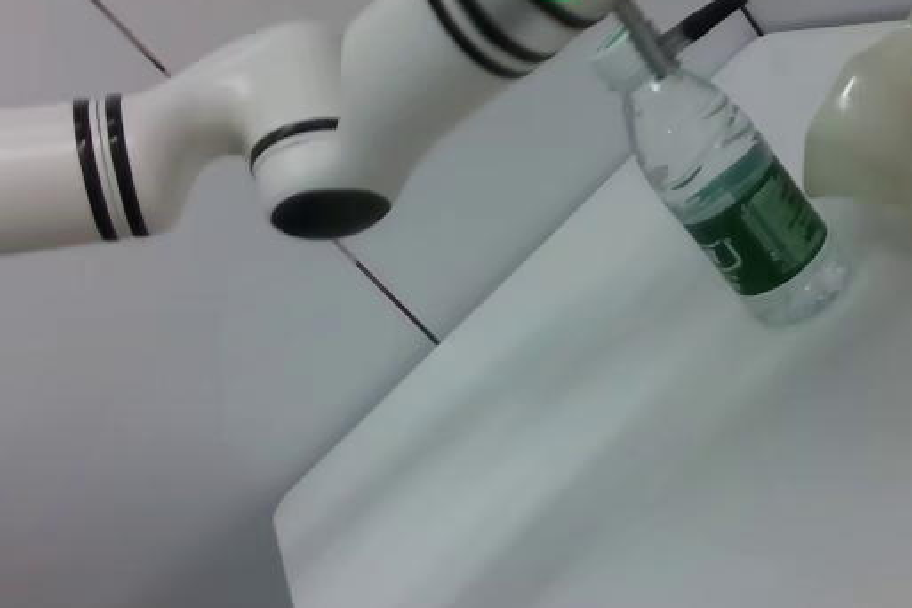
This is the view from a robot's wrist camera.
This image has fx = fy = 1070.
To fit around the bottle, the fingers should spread 58 millimetres.
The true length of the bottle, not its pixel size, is 181 millimetres.
